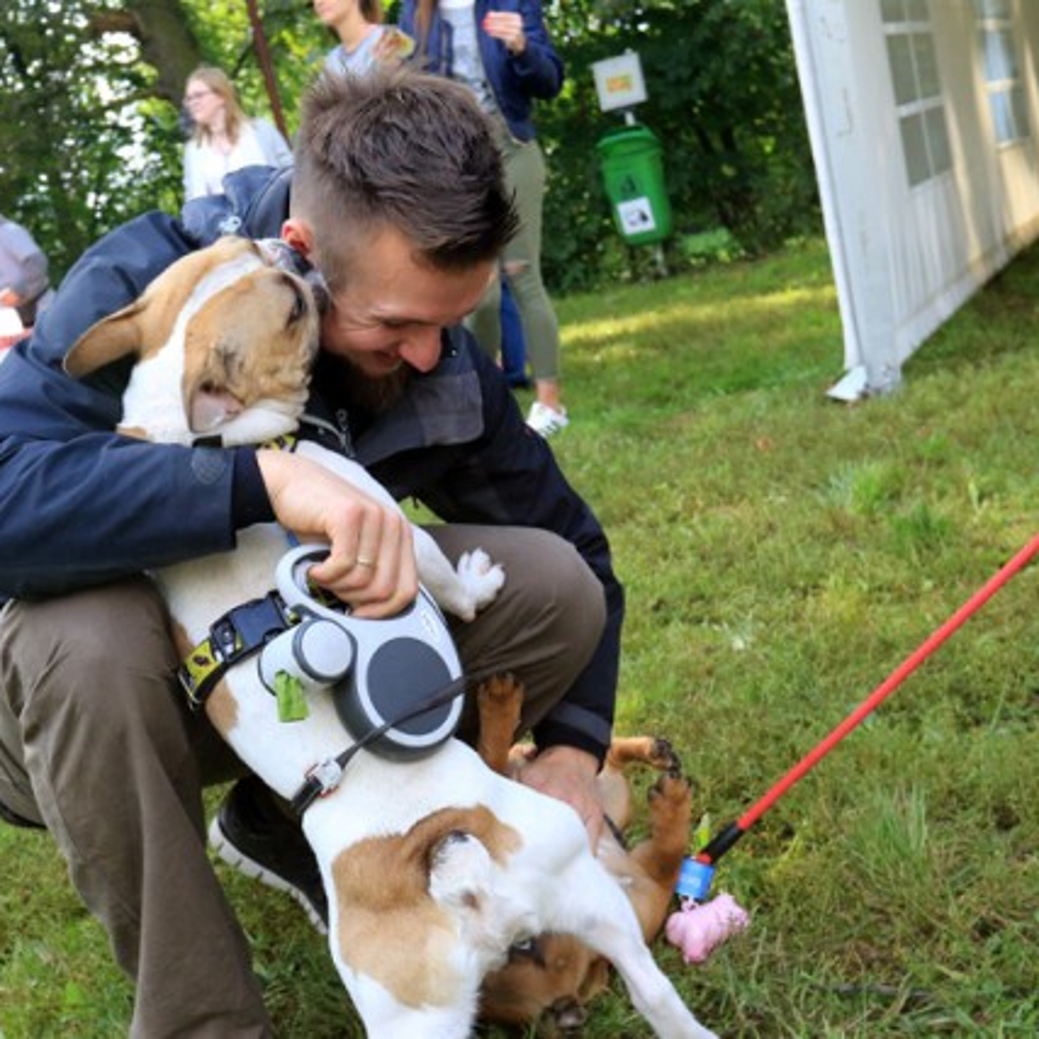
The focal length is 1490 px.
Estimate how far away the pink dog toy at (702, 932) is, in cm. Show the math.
Edges: (673, 946), (734, 898)
Actual span ≈ 12.0 cm
Span in pixels = √((734 − 673)² + (946 − 898)²) = 78 px
Depth = focal length × actual span ÷ span in pixels = 1490 × 12.0 ÷ 78 = 229.2 cm
